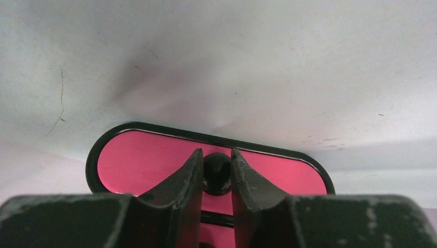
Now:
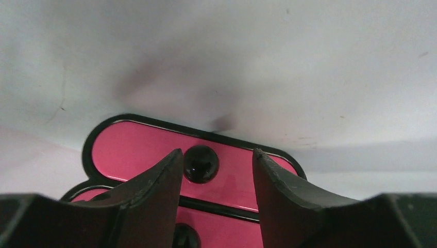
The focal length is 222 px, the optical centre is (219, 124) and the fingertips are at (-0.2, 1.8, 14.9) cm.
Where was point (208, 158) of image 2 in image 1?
[224, 167]
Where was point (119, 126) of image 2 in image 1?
[125, 136]
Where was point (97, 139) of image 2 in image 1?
[102, 152]
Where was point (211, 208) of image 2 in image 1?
[229, 223]
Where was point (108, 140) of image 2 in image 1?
[114, 152]
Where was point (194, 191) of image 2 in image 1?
[212, 205]
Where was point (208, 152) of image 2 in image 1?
[224, 160]
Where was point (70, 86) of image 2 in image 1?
[69, 95]
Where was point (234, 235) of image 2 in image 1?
out of view
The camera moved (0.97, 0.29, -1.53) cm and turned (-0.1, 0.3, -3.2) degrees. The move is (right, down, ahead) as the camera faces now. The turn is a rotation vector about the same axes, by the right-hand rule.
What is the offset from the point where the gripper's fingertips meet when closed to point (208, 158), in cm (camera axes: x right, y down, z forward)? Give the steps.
Match in image 1: (224, 167)
Lens distortion: small
Without the rotation = (224, 167) rotated by (0.1, -0.3, 3.2) degrees = (220, 167)
Disparity in x = 220 - 208 = 12 px
Pixels from centre = 220 - 219 = 1 px
Depth = (focal length * move right - pixels from centre * move ahead) / disparity = (222 * 0.97 - 1 * (-1.53)) / 12 = (215.34 - (-1.53)) / 12 = 216.87 / 12 = 18.1 cm
Right of the camera = (x - centre x) * depth / focal length = (208 - 219) * 18.1 / 222 = -0.9 cm
Down from the camera = (y - centre y) * depth / focal length = (158 - 124) * 18.1 / 222 = 2.8 cm
Offset = (right, down, depth) - fingertips = (-0.9, 2.8, 18.1) - (-0.2, 1.8, 14.9) = (-0.7, 1.0, 3.2) cm
Would the fingertips close on that exact spot? no
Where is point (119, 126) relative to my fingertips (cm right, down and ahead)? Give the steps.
Match in image 1: (125, 136)
Lens distortion: small
Without the rotation = (125, 136) rotated by (0.1, -0.3, 3.2) degrees = (123, 130)
Disparity in x = 123 - 119 = 4 px, too small to triangulate
Depth by eye: about 19.1 cm
Right of the camera = (x - centre x) * depth / focal length = (119 - 219) * 19.1 / 222 = -8.6 cm
Down from the camera = (y - centre y) * depth / focal length = (126 - 124) * 19.1 / 222 = 0.2 cm
Offset = (right, down, depth) - fingertips = (-8.6, 0.2, 19.1) - (-0.2, 1.8, 14.9) = (-8.4, -1.6, 4.2) cm
Would the fingertips close on that exact spot? no
